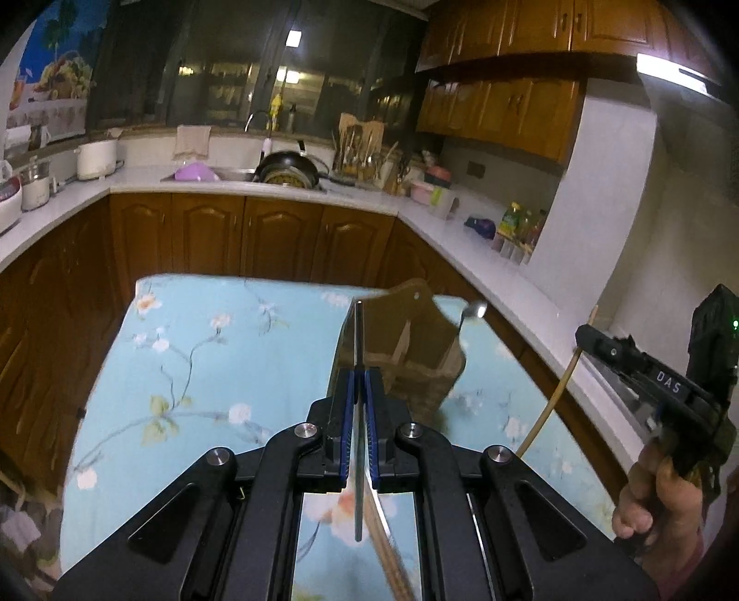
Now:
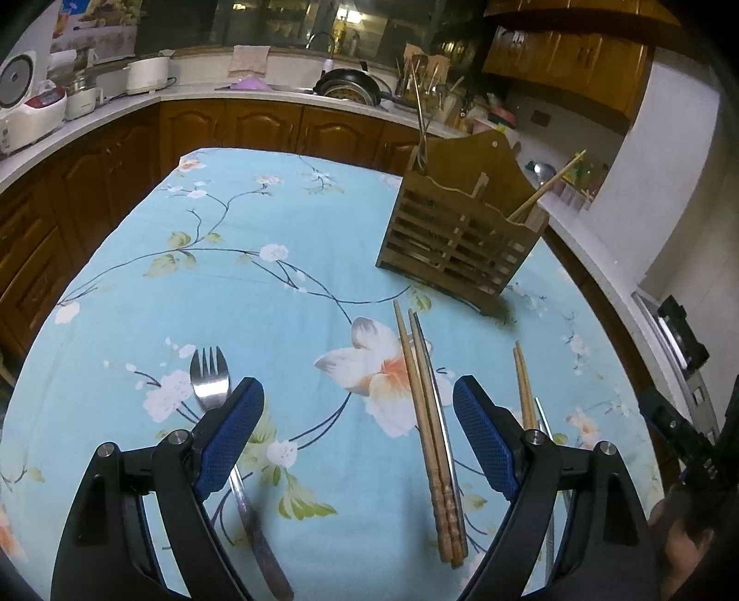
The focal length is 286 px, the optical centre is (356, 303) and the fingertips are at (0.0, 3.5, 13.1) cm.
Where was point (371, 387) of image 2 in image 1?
[333, 516]
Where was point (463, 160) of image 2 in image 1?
[389, 316]
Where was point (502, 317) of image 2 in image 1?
[437, 429]
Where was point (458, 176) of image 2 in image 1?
[385, 334]
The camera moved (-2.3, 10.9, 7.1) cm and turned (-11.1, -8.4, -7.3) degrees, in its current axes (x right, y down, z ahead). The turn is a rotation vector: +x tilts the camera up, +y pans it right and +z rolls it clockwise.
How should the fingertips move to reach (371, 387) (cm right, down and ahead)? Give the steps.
Match in image 1: (333, 516)
Lens distortion: too large to triangulate
Depth by eye ≈ 21.1 cm
Right of the camera ≈ 1.2 cm
Down from the camera ≈ 6.4 cm
From the fingertips = (right, down, depth) - fingertips = (1.2, 6.4, 21.1) - (0.0, 3.5, 13.1) = (1.2, 2.9, 8.0) cm
If I closed now, would that point be between the fingertips? no
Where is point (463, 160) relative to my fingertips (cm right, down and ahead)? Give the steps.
Match in image 1: (389, 316)
Lens distortion: too large to triangulate
Depth by eye ≈ 26.5 cm
Right of the camera ≈ 11.7 cm
Down from the camera ≈ -15.5 cm
From the fingertips = (right, down, depth) - fingertips = (11.7, -15.5, 26.5) - (0.0, 3.5, 13.1) = (11.7, -19.0, 13.4) cm
If I closed now, would that point be between the fingertips? no
